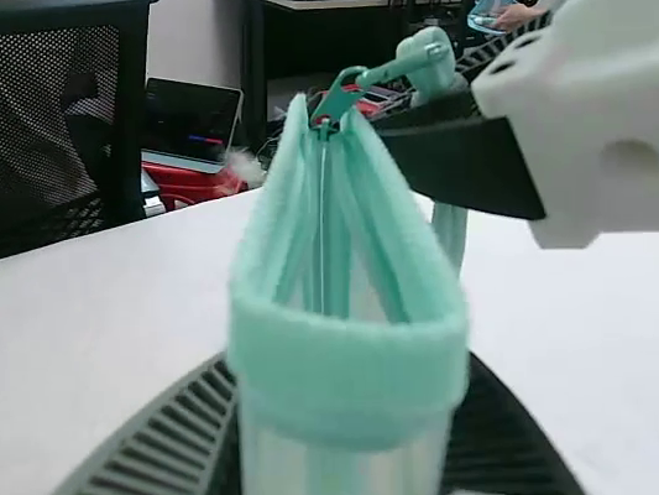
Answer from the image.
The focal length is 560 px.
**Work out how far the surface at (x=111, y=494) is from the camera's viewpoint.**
8.5 cm, roughly.

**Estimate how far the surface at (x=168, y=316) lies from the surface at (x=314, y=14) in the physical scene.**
Looks like 236.1 cm.

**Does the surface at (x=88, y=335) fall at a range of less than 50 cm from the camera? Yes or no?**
yes

